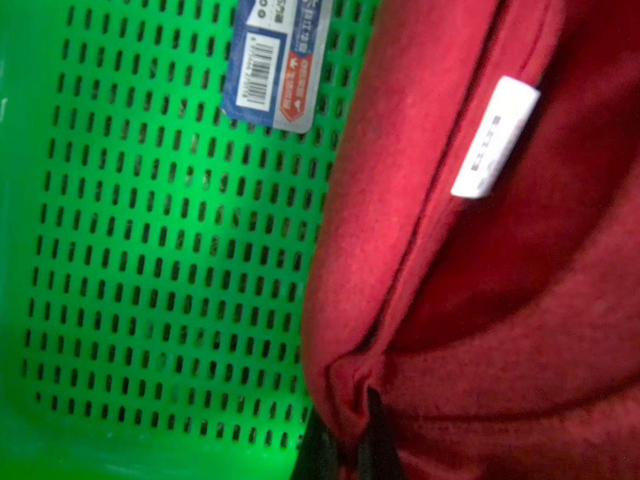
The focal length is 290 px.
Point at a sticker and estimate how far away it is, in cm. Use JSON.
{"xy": [282, 16], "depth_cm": 11.5}
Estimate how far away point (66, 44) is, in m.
0.12
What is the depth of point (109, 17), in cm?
12.3
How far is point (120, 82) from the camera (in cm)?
12.4
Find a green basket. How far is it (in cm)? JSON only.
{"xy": [133, 212], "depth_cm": 13.1}
